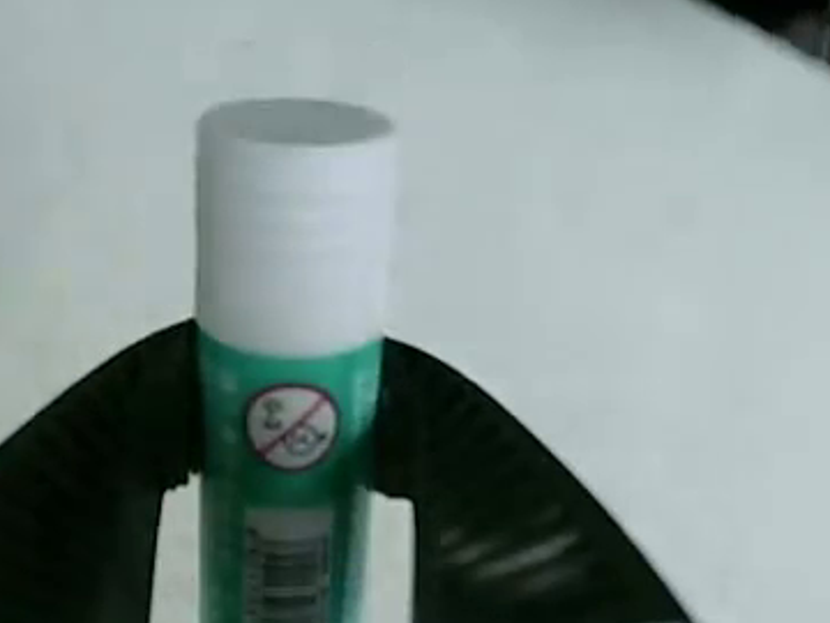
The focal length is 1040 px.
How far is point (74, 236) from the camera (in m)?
0.355
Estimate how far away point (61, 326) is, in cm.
34.2
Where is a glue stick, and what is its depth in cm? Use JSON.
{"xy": [296, 176], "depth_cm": 11.5}
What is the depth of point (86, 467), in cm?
10.6
